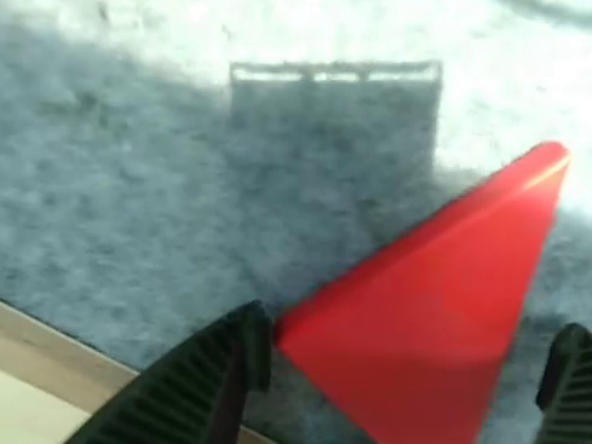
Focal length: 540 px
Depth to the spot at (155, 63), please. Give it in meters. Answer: The spot at (155, 63) sits about 0.098 m away.
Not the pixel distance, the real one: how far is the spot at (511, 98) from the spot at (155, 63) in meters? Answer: Just about 0.064 m.
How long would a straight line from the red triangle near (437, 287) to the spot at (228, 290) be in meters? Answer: I get 0.045 m.
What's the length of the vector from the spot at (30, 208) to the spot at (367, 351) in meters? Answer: They're about 0.075 m apart.
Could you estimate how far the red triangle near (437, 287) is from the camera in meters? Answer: About 0.104 m.
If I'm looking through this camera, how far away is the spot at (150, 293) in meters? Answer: It's 0.122 m away.
